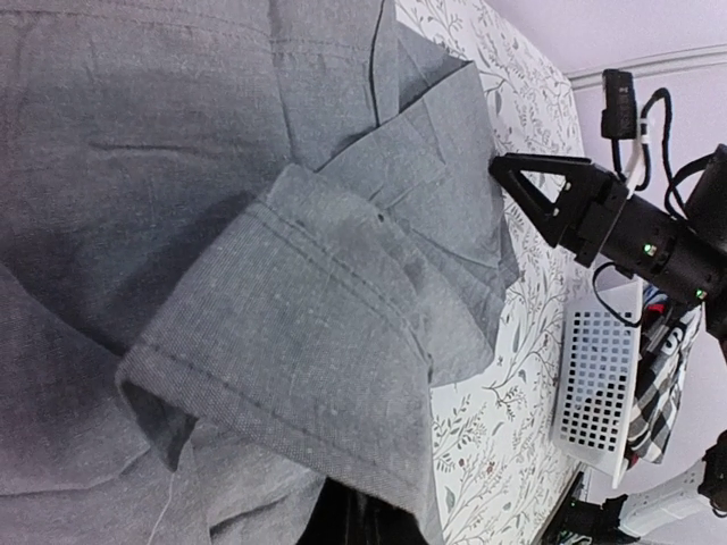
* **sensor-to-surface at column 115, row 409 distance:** 9.9 centimeters
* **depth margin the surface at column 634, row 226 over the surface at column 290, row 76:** 7.0 centimeters
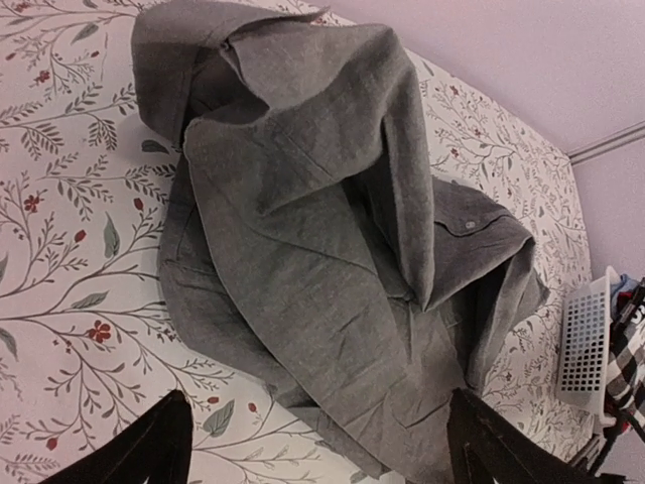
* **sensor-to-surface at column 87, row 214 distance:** 20.8 centimeters
